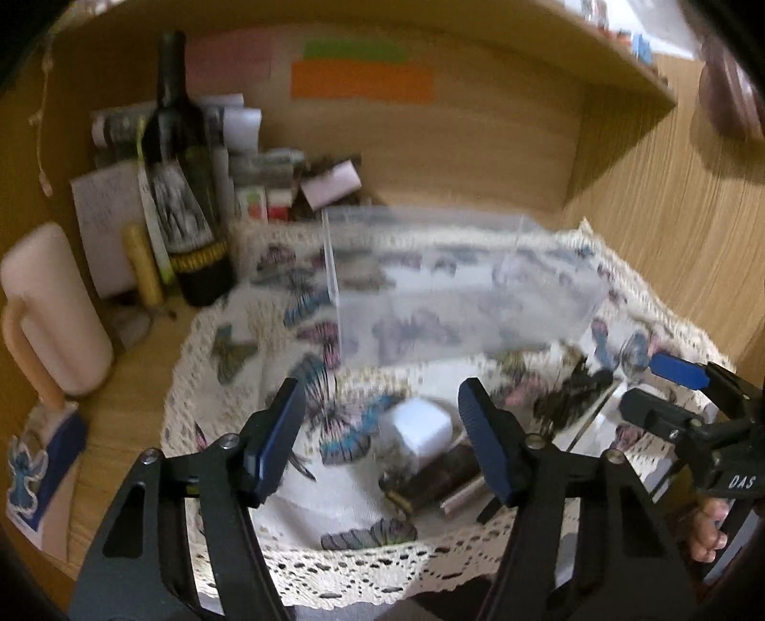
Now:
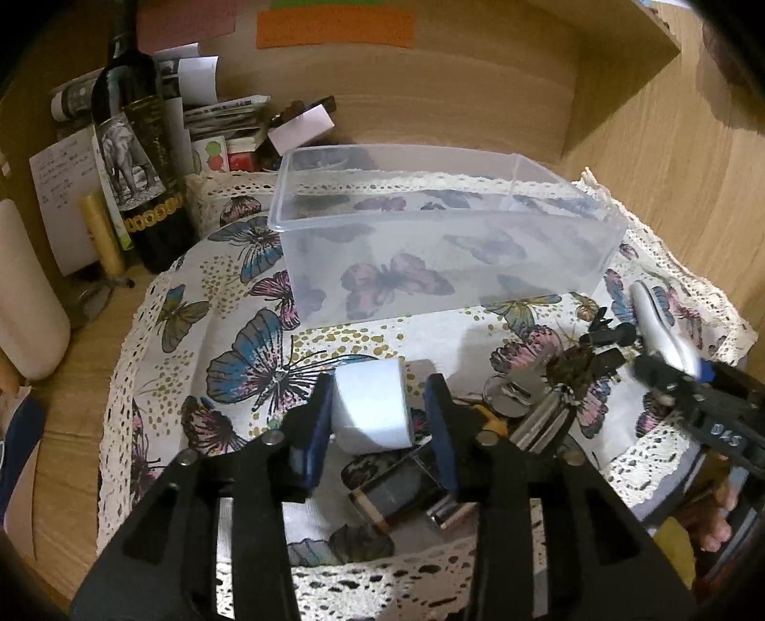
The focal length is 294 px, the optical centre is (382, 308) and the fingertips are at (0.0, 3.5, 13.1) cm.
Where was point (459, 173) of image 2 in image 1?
[469, 228]
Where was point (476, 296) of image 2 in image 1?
[480, 346]
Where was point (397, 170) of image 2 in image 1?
[415, 226]
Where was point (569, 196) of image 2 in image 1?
[566, 248]
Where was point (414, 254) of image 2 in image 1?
[431, 310]
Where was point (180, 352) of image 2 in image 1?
[238, 385]
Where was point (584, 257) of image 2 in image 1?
[574, 309]
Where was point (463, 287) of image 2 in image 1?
[470, 338]
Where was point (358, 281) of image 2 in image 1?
[386, 333]
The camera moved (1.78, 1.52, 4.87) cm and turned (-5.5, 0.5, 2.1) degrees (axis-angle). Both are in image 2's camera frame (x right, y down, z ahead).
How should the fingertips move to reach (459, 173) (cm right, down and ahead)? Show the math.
In image 1: (469, 228)
Lens distortion: too large to triangulate
Depth ~ 28.3 cm
Right of the camera ~ 8.2 cm
Down from the camera ~ -14.5 cm
From the fingertips = (right, down, depth) - fingertips = (8.2, -14.5, 28.3) - (0.0, 3.5, 13.1) = (8.2, -18.0, 15.2) cm
Between the fingers? no
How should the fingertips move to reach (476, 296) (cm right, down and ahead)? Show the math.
In image 1: (480, 346)
Lens distortion: too large to triangulate
Depth ~ 18.7 cm
Right of the camera ~ 6.2 cm
Down from the camera ~ -0.8 cm
From the fingertips = (right, down, depth) - fingertips = (6.2, -0.8, 18.7) - (0.0, 3.5, 13.1) = (6.2, -4.3, 5.6) cm
Between the fingers? no
